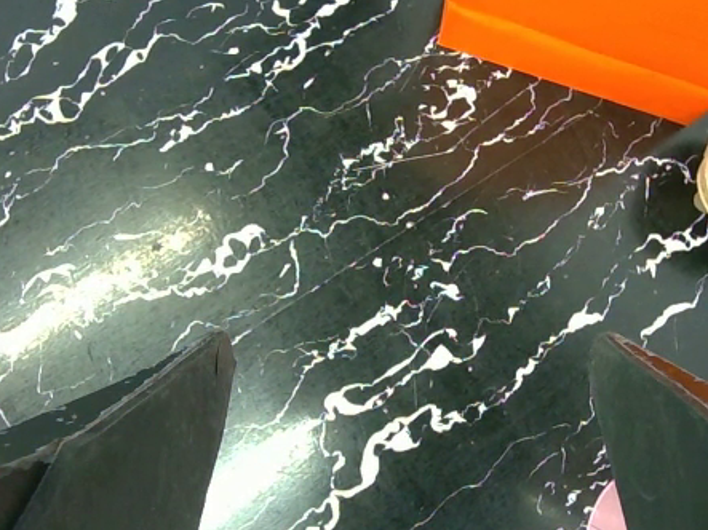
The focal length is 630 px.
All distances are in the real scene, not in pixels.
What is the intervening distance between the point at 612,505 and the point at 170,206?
1.211 ft

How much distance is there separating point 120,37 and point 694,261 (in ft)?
1.504

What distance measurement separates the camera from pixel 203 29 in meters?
0.473

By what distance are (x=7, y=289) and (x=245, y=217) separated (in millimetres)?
161

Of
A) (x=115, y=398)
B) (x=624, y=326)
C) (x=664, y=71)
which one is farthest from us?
(x=624, y=326)

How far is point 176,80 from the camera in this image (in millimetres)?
465

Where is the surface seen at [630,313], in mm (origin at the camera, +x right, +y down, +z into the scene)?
(205, 36, 447)

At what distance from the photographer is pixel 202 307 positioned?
43.8cm

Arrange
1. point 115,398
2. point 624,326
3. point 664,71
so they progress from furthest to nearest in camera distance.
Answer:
1. point 624,326
2. point 664,71
3. point 115,398

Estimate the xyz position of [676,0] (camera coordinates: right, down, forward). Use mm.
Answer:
(186, -153, 342)

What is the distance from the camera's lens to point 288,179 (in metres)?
0.455

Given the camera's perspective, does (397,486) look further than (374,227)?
No

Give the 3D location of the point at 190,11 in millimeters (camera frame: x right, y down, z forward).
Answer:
(-119, -187, 474)

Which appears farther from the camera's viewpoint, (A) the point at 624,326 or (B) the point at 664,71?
(A) the point at 624,326

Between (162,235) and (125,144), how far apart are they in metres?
0.071

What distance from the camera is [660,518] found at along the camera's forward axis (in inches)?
4.03

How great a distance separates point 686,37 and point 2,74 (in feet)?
1.516

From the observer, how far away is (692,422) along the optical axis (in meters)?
0.090

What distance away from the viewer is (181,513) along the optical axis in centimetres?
12.2

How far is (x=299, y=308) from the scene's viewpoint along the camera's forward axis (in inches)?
17.31

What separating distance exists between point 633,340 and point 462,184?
171 millimetres

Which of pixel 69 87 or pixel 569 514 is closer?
pixel 569 514

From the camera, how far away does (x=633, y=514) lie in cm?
11.6
